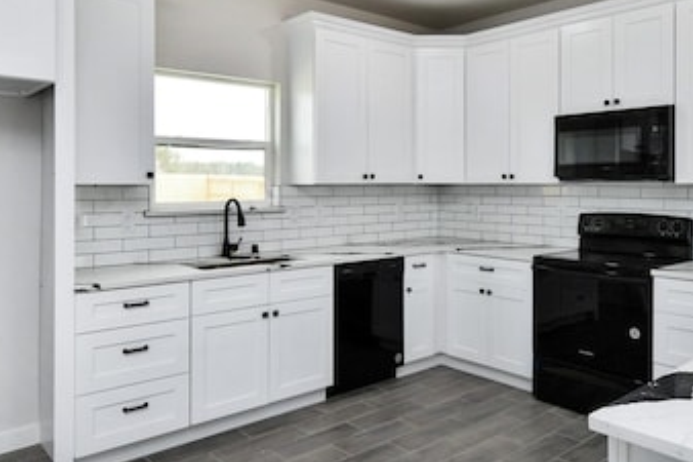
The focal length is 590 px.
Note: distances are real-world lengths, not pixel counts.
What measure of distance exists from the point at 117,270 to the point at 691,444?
3.12m

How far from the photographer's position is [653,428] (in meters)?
1.11

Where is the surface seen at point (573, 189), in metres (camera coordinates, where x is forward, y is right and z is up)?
(4.18, 1.68, 0.31)

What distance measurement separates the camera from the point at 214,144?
4.09 metres

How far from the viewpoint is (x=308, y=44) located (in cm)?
411

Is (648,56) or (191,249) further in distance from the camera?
(191,249)

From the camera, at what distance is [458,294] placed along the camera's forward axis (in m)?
4.36

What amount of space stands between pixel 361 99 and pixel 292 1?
921 mm

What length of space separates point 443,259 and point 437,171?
2.33ft

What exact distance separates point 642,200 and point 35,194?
3.69 meters

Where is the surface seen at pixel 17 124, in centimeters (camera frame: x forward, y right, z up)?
(334, -174, 59)

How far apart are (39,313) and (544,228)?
3353 millimetres

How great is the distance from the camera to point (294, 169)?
14.1 feet

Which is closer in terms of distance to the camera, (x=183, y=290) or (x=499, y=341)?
(x=183, y=290)

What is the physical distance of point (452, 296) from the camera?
4.41 meters

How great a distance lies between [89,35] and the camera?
10.5ft

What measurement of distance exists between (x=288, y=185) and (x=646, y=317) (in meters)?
2.56

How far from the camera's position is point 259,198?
4318mm

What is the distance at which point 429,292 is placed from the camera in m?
4.40

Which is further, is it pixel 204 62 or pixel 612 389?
pixel 204 62

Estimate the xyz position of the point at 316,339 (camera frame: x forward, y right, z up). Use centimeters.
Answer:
(386, -17, -68)
